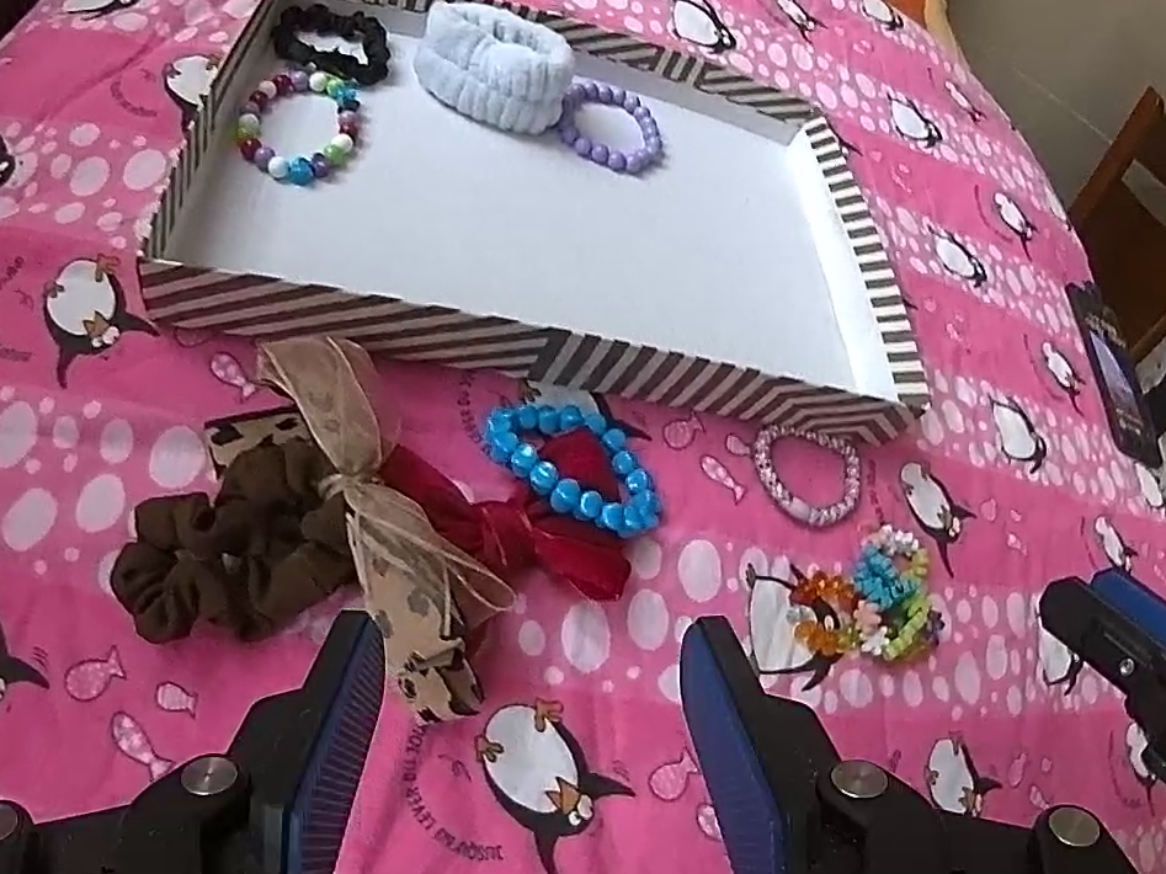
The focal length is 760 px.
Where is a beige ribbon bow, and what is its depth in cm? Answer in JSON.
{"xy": [378, 512], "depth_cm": 21.0}
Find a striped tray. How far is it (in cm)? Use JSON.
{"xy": [341, 321], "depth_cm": 25.4}
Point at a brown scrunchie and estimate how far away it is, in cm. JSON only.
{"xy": [224, 569], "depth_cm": 20.5}
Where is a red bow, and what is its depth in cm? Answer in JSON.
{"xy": [538, 532], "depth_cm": 24.6}
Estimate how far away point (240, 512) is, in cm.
21.0
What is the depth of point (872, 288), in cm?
35.6
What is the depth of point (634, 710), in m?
0.247
